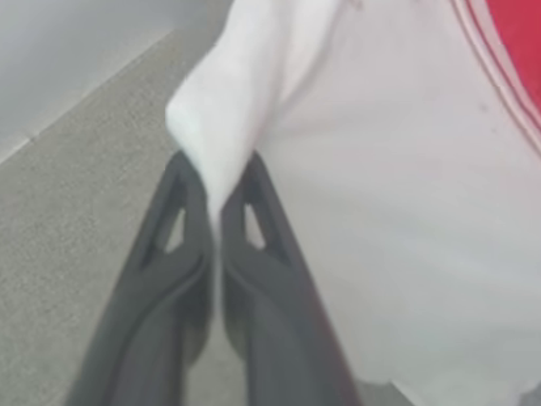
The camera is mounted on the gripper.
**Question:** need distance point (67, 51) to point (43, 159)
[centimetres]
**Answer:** roughly 18.7 centimetres

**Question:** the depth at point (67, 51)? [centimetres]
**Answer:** Estimated at 54.5 centimetres.

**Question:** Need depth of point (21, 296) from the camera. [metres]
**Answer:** It's 0.360 metres away.

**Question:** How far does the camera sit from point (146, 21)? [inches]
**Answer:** 22.3 inches or so.

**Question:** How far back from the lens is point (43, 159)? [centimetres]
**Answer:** Somewhere near 39.5 centimetres.

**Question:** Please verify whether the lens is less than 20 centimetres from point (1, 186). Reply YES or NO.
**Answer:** NO.

